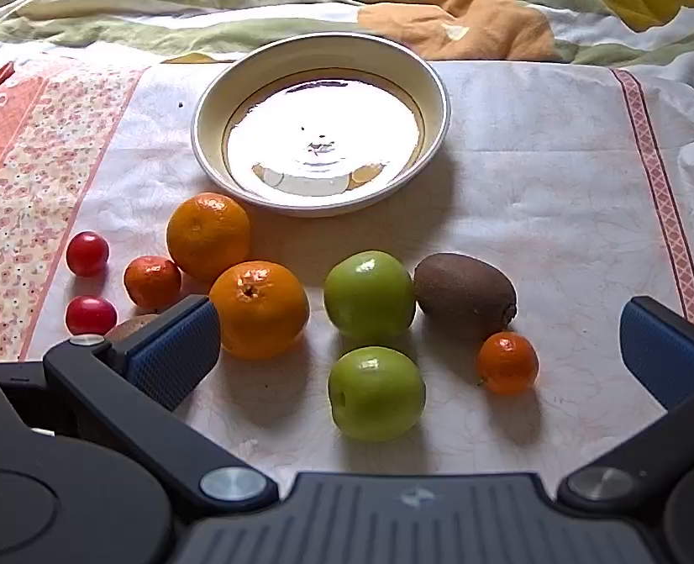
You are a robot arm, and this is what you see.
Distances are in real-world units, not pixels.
the point at (186,243) distance from the point at (554,513):
37.5 centimeters
deeper object, the point at (161,29) vs the point at (554,513):
the point at (161,29)
viewer distance to the point at (630,60):
77.8 centimeters
depth of the point at (601,250):
42.0 centimeters
the point at (651,403) depth:
35.4 centimeters
